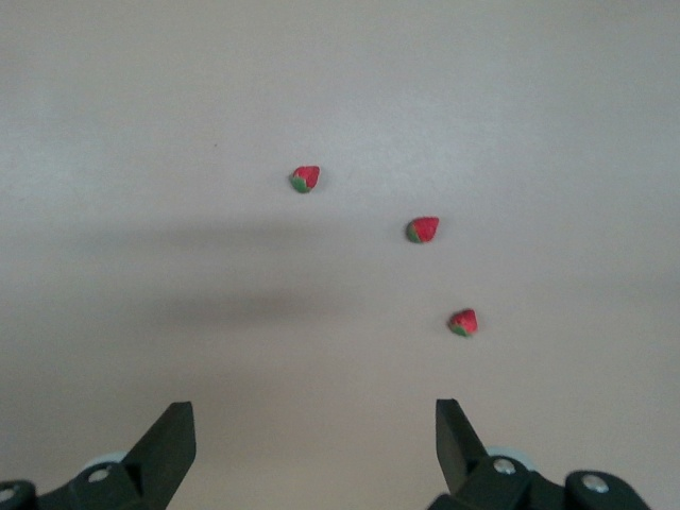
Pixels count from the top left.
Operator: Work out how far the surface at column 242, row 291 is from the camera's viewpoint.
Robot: 53.5 cm
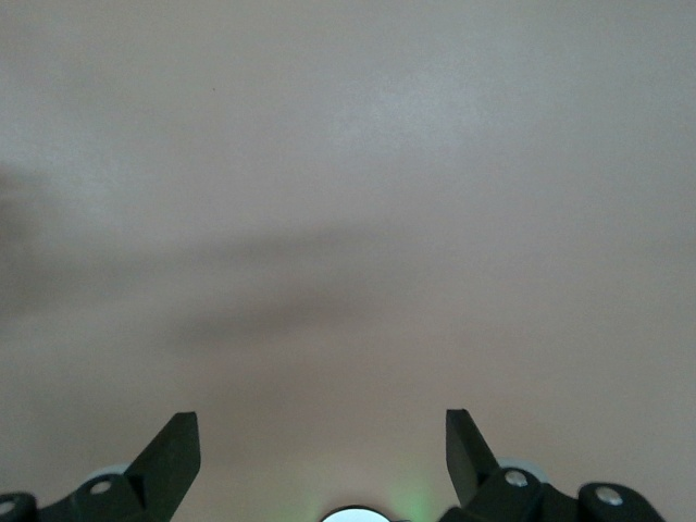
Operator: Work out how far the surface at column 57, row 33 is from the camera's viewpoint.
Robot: 53.9 cm
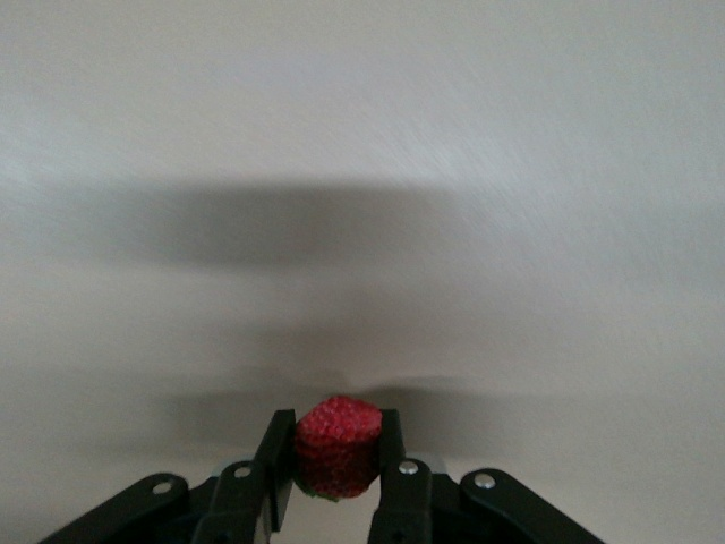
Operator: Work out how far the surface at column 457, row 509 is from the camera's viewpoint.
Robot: 10.7 cm
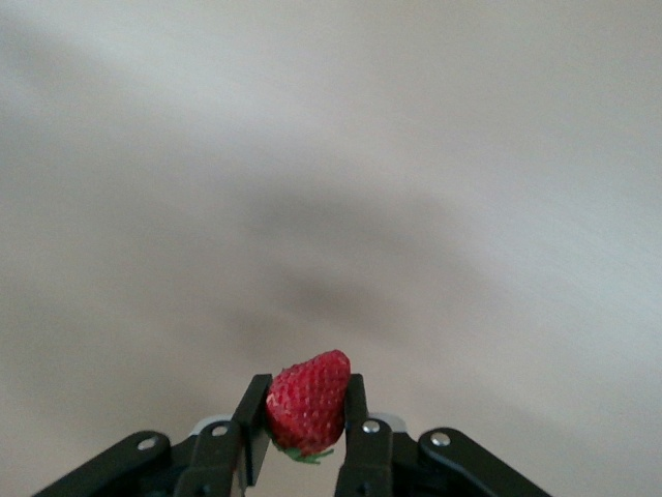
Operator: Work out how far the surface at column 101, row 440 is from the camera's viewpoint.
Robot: 31.4 cm
